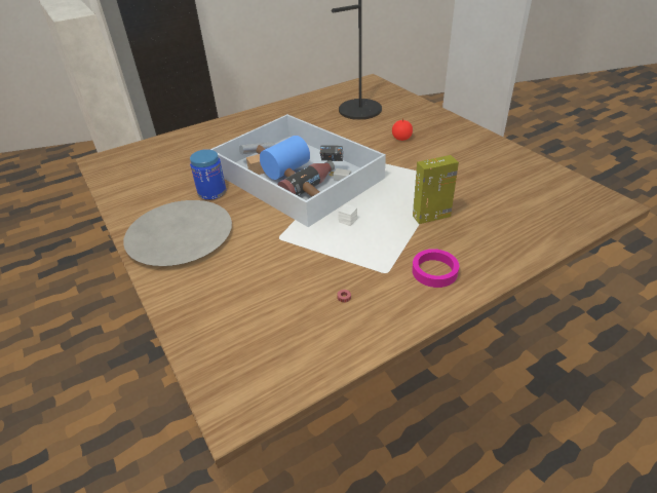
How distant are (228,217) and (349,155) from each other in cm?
41.4

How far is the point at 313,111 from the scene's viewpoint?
68.01 inches

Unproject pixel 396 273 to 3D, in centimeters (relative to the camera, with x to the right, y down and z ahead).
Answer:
(15.0, 6.0, 106.8)

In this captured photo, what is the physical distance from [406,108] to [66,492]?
5.561 ft

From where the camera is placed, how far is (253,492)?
152.2 centimetres

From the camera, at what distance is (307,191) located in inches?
49.96

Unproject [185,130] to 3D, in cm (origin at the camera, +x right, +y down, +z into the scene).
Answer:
(-48.7, -39.3, 165.1)

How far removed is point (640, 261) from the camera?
225.1 cm

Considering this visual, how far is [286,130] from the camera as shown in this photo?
5.130 feet

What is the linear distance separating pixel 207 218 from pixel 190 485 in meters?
0.895

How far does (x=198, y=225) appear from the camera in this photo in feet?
4.031

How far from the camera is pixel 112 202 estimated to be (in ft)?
4.369

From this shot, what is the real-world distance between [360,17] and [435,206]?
2.360 feet

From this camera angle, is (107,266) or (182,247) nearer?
(182,247)

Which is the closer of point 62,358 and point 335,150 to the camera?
point 335,150

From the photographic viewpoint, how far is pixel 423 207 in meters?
1.170

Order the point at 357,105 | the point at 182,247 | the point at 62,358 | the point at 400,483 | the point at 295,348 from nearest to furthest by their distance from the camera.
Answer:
the point at 295,348 → the point at 182,247 → the point at 400,483 → the point at 357,105 → the point at 62,358
